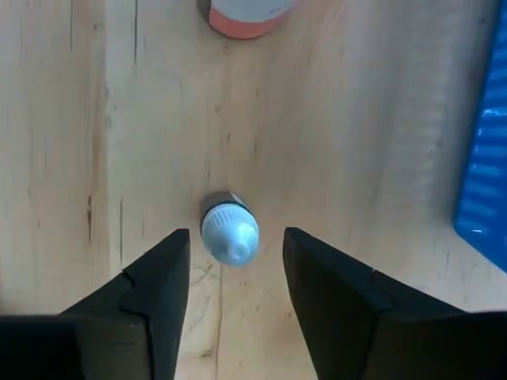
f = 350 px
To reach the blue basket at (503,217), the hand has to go right.
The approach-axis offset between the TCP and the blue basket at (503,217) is 0.8 cm.
